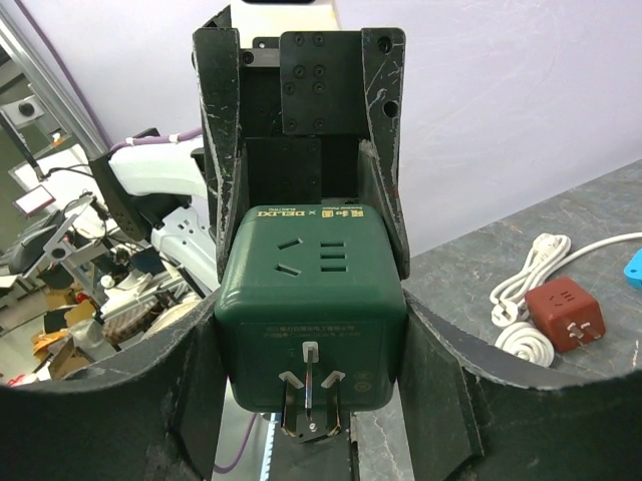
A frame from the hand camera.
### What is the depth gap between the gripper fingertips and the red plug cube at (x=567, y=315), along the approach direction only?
0.130 meters.

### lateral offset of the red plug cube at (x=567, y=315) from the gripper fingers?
Right: 0.272 meters.

